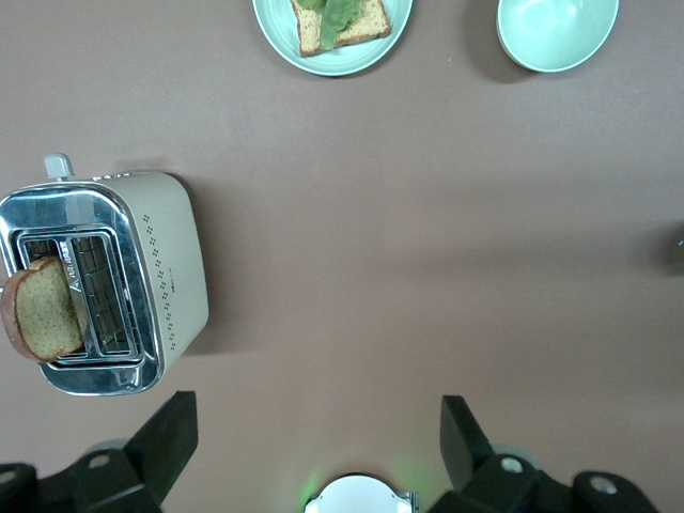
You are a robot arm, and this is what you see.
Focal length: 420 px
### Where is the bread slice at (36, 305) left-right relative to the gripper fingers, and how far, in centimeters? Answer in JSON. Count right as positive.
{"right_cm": -30.8}

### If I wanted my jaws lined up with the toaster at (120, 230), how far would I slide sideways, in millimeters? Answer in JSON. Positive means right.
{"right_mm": -227}

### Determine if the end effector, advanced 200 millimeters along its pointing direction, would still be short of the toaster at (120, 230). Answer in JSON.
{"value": true}

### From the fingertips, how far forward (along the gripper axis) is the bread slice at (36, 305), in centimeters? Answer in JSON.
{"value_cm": 25.8}

